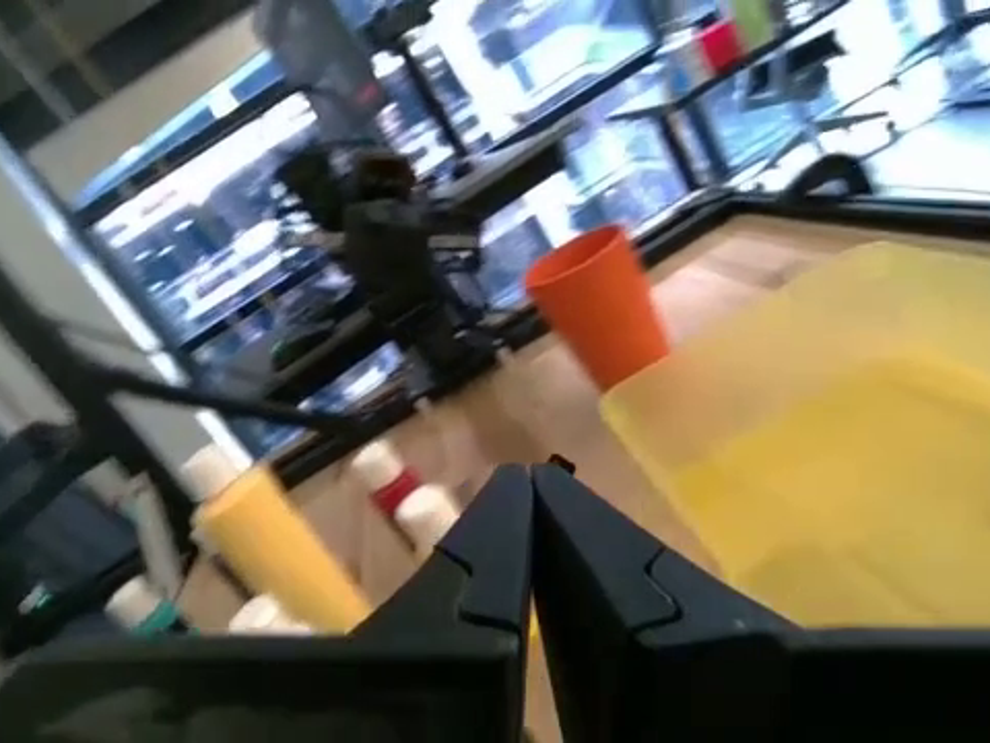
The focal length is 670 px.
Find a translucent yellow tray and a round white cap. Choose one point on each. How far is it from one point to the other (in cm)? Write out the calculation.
Translucent yellow tray: pixel (869, 434), depth ~ 35.1 cm
Round white cap: pixel (425, 512), depth ~ 32.7 cm
Difference across the image ~ 23.5 cm
Depth difference = 35.1 - 32.7 = 2.4 cm
Total distance = sqrt(difference across the image**2 + depth difference**2) = sqrt(23.5**2 + 2.4**2) = 23.6 cm
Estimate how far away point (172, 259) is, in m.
3.586
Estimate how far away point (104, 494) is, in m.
3.313
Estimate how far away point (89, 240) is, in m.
3.484
